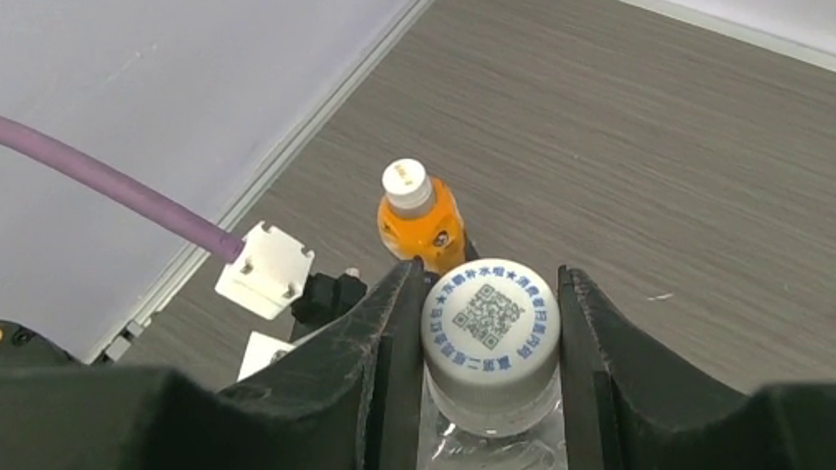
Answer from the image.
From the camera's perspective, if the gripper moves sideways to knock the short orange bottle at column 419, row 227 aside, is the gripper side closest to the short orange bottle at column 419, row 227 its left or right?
left
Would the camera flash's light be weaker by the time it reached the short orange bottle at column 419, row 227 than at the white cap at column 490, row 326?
yes
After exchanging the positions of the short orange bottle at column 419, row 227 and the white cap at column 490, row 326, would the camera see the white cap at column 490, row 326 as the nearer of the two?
no
